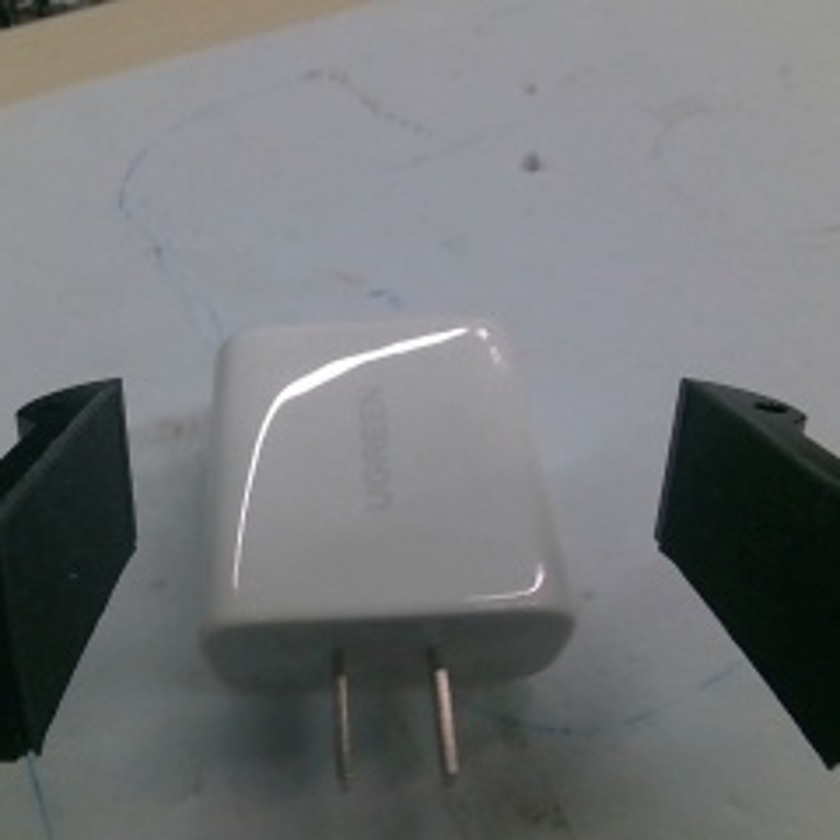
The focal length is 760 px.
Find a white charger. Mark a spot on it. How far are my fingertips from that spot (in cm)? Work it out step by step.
Where the fingertips would meet: at (394, 470), depth ~ 11.4 cm
White charger: at (386, 572), depth ~ 9.5 cm
Forward = object depth - fingertip depth = 9.5 - 11.4 = -1.9 cm
Right of the fingertips ~ -0.2 cm
Down from the fingertips ~ 1.2 cm
Total distance = sqrt(forward**2 + right**2 + down**2) = sqrt((-1.9)**2 + (-0.2)**2 + 1.2**2) = 2.3 cm
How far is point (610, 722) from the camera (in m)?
0.109
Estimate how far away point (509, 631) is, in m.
0.095
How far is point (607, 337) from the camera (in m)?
0.153
